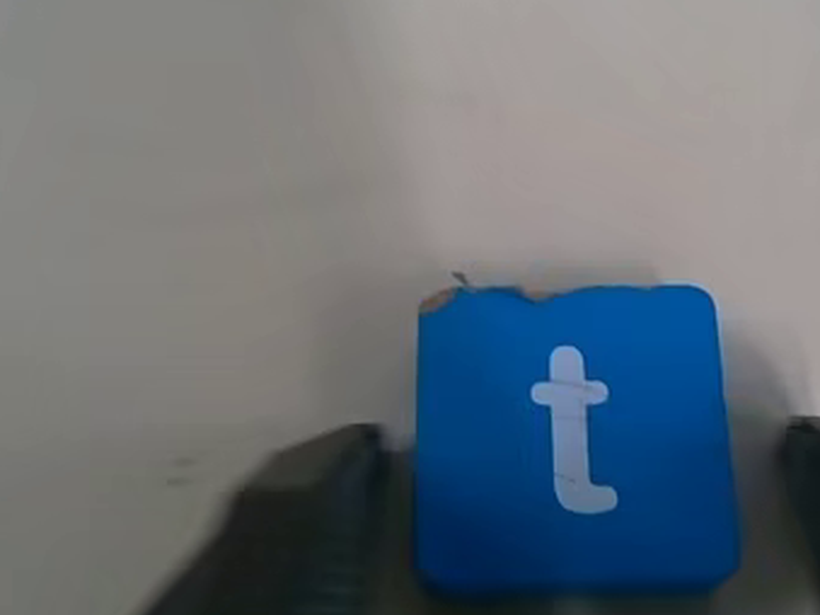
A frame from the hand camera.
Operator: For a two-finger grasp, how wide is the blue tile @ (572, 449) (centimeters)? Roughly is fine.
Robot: Probably around 3 cm.
